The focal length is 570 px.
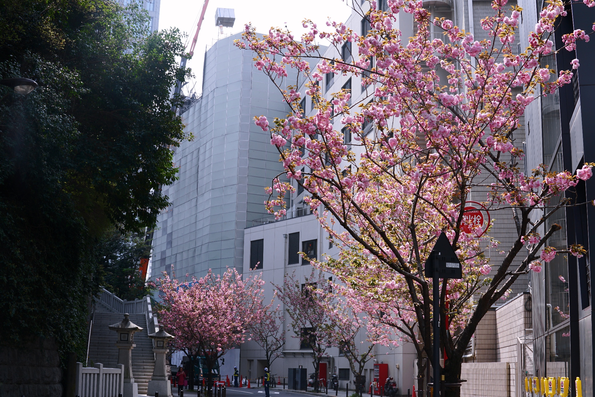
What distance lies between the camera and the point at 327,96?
5138cm

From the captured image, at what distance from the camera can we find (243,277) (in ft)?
188

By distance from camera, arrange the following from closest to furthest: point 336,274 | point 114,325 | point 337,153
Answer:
point 337,153, point 336,274, point 114,325

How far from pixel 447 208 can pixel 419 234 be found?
4700 millimetres

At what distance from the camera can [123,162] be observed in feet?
50.4

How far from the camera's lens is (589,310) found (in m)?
9.50

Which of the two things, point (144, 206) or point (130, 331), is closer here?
point (144, 206)

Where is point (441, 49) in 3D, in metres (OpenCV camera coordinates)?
(2.57, -2.65, 10.12)

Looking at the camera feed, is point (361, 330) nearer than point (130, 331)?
No

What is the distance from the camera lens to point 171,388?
37.1 m

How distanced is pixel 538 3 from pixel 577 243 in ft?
21.6

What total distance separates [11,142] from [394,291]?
10.5m

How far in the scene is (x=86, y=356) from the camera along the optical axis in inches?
765

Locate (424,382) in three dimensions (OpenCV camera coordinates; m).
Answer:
(4.13, 5.95, 18.47)

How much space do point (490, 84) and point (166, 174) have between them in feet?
37.3

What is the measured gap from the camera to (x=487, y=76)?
9219 millimetres

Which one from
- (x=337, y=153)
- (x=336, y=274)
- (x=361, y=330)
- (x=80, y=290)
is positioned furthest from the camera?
(x=361, y=330)

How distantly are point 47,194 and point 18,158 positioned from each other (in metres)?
1.09

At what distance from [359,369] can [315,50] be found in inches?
996

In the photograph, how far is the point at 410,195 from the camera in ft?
46.9

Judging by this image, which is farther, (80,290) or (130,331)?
(130,331)

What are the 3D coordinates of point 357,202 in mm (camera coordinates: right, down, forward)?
(1592, 100, 15023)

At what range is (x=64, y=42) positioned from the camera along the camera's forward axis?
590 inches
